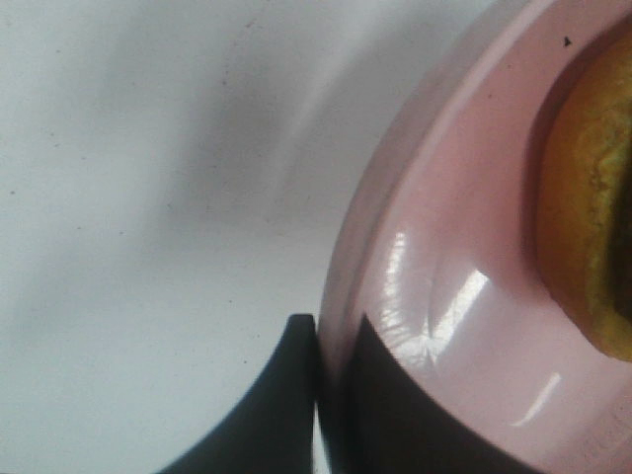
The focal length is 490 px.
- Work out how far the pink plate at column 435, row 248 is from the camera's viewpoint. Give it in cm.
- I'd say 11.9 centimetres.
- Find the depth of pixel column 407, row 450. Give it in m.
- Pixel column 407, row 450 sits about 0.065 metres away.
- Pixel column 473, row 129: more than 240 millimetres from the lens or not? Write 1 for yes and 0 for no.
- 0
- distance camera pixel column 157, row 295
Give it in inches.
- About 7.1 inches.
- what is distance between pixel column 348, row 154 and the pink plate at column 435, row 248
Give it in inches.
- Straight line: 3.5 inches.
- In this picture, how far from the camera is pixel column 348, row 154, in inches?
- 7.9 inches or so.
